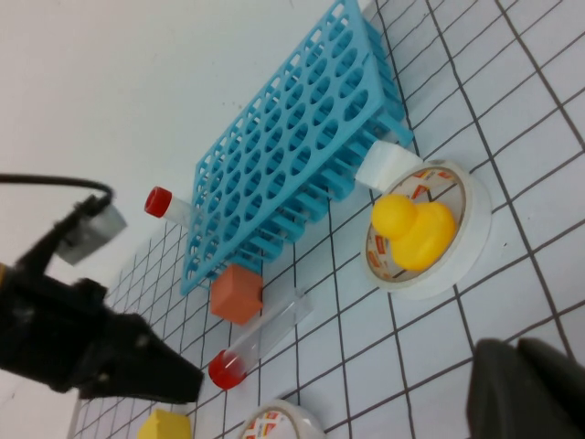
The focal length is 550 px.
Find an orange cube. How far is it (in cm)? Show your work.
Pixel: (236, 293)
Opposite edges: (226, 319), (248, 270)
Size in pixels = sqrt((248 - 226)^2 + (319 - 270)^2) = 54 px
True size: about 4.7 cm
Distance = focal length * true size / size in pixels = 550 * 4.7 / 54 = 47.9 cm
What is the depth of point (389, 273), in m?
0.36
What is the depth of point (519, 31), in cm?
37.5
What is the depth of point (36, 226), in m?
0.85
